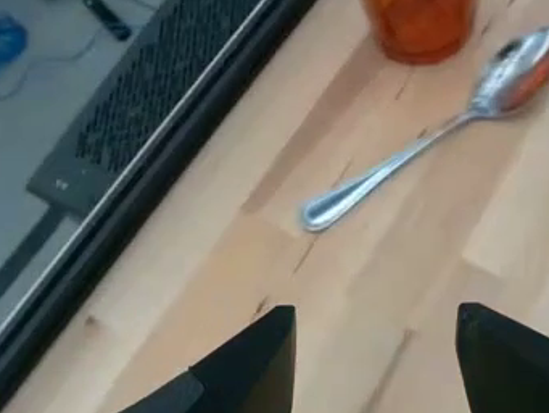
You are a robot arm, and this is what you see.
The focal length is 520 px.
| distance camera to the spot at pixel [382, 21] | 12.5 inches. |
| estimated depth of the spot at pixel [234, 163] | 13.7 inches. |
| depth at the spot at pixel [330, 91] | 13.8 inches. |
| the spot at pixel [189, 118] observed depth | 13.9 inches. |
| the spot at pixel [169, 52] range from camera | 29.6 inches. |
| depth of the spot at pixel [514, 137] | 11.5 inches. |
